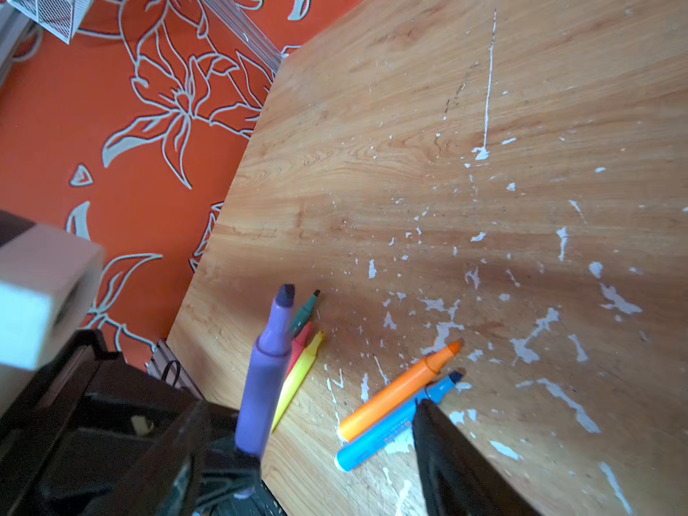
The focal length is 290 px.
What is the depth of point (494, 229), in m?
0.23
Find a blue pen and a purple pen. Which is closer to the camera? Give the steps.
Blue pen: at (397, 422), depth ≈ 21.5 cm
Purple pen: at (271, 350), depth ≈ 10.6 cm
Depths: 10.6 < 21.5
Answer: purple pen
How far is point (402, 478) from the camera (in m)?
0.21
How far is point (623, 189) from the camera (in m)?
0.18
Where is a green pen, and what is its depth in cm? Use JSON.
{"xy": [302, 316], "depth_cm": 33.4}
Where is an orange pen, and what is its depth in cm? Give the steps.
Pixel: (420, 375)
Edge pixels: (339, 435), (463, 342)
Size in pixels = sqrt((463 - 339)^2 + (435 - 342)^2) = 155 px
Real size ≈ 12.4 cm
Depth = focal length * real size / size in pixels = 290 * 12.4 / 155 = 23.2 cm
